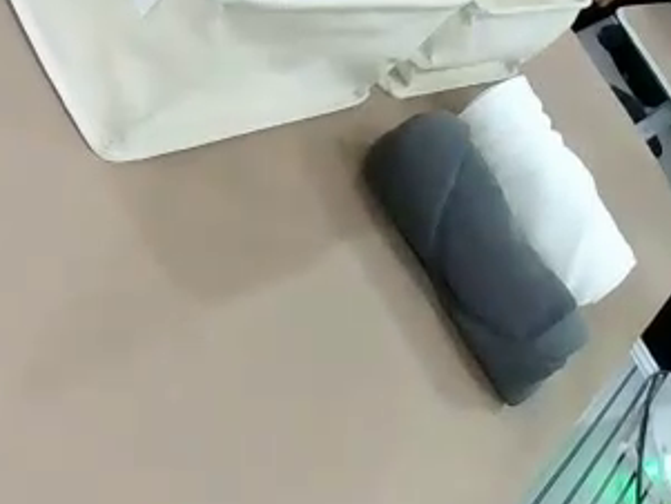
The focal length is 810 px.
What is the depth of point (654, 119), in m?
2.159
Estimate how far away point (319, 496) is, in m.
0.442
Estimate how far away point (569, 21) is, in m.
0.816
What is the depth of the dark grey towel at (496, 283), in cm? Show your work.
Actual span ≈ 20.5 cm
Endpoints: (399, 128), (551, 372)
Span in pixels = sqrt((551 - 399)^2 + (372 - 128)^2) = 287 px
Distance = focal length * actual span / span in pixels = 810 * 20.5 / 287 = 57.9 cm
